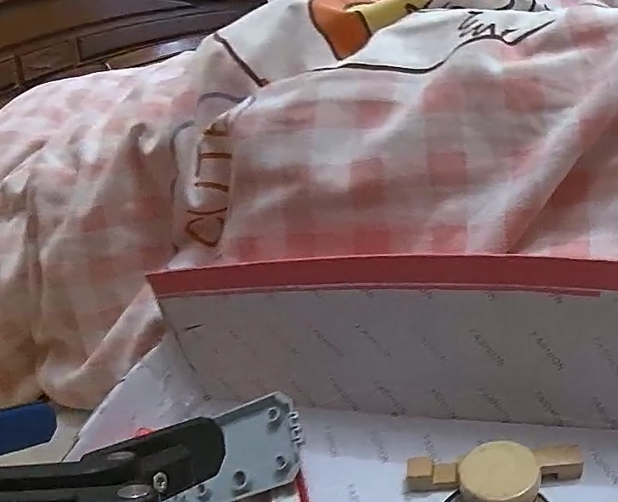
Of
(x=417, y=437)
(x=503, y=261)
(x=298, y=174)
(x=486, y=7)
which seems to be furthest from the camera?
(x=486, y=7)

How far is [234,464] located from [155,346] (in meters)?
0.091

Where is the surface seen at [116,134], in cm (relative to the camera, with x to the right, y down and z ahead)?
(-12.8, -8.1, 31.5)

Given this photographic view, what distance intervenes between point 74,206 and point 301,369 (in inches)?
7.28

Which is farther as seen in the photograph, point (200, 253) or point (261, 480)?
point (200, 253)

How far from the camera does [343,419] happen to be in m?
0.250

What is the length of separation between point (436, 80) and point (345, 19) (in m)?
0.100

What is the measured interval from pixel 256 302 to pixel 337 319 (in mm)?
43

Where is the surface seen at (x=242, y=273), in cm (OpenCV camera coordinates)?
(-3.2, 1.0, 24.0)

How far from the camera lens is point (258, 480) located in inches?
8.09

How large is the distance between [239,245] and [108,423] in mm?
115

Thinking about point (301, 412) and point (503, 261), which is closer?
point (503, 261)

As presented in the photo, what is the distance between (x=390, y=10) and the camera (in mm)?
299

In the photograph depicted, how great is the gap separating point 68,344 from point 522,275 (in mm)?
303

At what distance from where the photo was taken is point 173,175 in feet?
0.998

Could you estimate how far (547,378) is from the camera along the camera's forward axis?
0.194 meters

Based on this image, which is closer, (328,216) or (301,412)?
(328,216)

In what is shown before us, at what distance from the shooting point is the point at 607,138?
7.19 inches

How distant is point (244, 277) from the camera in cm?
24.1

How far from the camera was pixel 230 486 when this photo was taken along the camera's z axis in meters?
0.209

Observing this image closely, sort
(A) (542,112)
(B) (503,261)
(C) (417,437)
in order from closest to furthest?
(B) (503,261) → (A) (542,112) → (C) (417,437)

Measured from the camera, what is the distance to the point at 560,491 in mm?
168

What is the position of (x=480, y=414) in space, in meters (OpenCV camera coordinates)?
(0.080, 0.076, 0.220)
